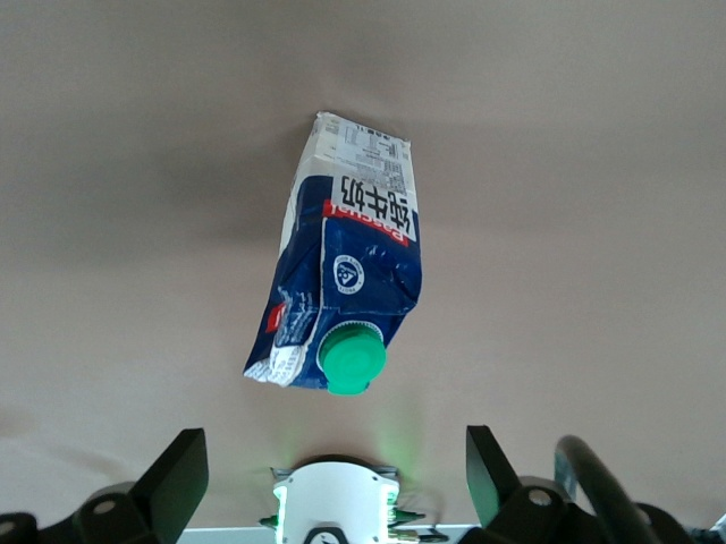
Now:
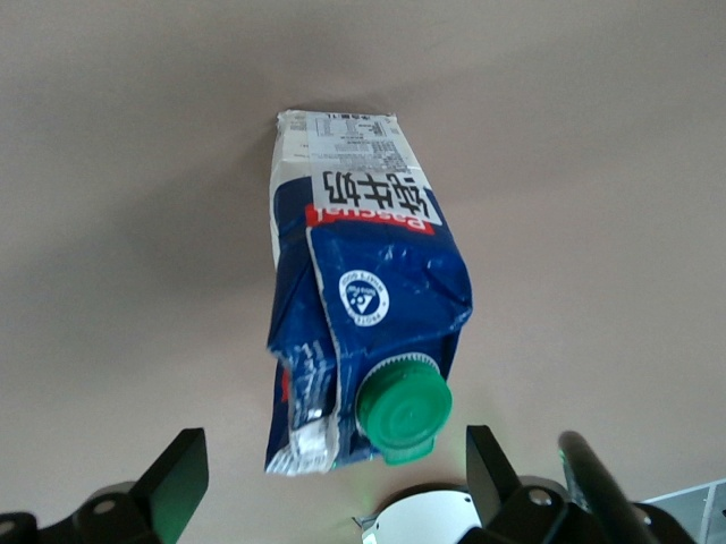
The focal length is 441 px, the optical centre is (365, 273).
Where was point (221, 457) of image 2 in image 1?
[175, 380]
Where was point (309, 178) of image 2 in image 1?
[331, 178]
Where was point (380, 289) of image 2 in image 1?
[360, 272]
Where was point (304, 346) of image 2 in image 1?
[301, 293]
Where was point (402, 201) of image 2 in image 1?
[393, 216]
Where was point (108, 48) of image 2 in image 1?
[200, 19]
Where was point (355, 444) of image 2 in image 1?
[311, 374]
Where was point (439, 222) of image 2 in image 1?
[414, 239]
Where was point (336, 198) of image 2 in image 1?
[347, 200]
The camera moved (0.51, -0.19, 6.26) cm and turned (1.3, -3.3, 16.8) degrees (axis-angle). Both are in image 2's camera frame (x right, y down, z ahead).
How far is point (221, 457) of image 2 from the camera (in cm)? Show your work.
In image 1: (175, 380)
Lens distortion: small
With the camera's turn undone = (175, 380) rotated by (-1.3, 3.3, -16.8) degrees = (242, 434)
Parallax in y = 434 - 457 = -23 px
Pixels from centre = 434 - 273 = 161 px
Depth = (focal length · move down - pixels from centre · move ahead) / parallax = (441 · (-0.19) - 161 · 6.26) / (-23) = (-83.79 - 1007.86) / (-23) = -1091.65 / (-23) = 47.5 cm
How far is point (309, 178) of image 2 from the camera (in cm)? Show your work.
In image 1: (331, 178)
Lens distortion: small
With the camera's turn undone = (331, 178) rotated by (-1.3, 3.3, -16.8) degrees = (332, 199)
Parallax in x = 332 - 309 = 23 px
Pixels from centre = 332 - 365 = -33 px
Depth = (focal length · move right - pixels from centre · move ahead) / parallax = (441 · 0.51 - (-33) · 6.26) / 23 = (224.91 - (-206.58)) / 23 = 431.49 / 23 = 18.8 cm
